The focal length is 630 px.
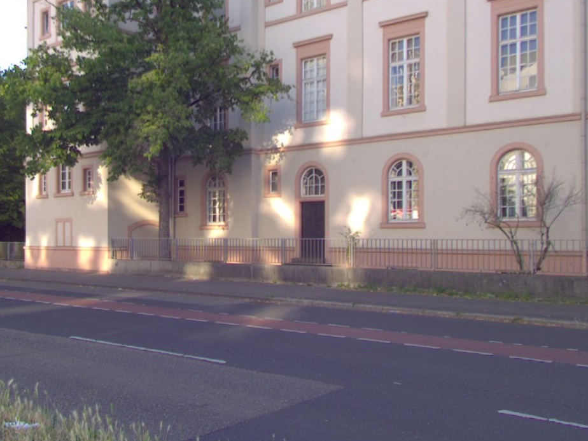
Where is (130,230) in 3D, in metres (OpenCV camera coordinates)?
(-6.66, 0.38, 25.28)

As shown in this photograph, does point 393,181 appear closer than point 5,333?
No

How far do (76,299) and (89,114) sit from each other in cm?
819

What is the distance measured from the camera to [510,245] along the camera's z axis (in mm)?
20320

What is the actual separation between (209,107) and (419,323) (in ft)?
43.6

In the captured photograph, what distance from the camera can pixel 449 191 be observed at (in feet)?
70.0

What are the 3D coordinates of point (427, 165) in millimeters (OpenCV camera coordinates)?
(4259, -1755, 21732)

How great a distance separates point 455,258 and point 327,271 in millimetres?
4666

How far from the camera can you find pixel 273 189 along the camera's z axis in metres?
25.7

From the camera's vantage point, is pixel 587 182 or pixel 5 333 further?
pixel 587 182

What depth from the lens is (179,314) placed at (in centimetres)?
1305

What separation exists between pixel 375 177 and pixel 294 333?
1315 centimetres

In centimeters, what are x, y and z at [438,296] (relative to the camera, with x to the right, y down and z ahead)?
(353, 184, 1665)

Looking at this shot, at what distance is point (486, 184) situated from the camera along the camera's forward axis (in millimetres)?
20738

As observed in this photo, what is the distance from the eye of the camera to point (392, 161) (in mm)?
22400

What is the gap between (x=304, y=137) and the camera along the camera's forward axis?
962 inches

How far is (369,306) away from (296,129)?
11.2 meters

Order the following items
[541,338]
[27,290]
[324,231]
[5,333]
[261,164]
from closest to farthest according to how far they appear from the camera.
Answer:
[5,333]
[541,338]
[27,290]
[324,231]
[261,164]

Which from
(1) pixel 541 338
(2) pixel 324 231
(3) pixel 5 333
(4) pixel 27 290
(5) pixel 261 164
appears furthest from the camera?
(5) pixel 261 164

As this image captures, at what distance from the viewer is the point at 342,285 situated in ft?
60.9

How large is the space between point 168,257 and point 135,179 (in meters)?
3.69

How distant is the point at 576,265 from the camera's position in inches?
761

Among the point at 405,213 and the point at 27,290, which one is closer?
the point at 27,290
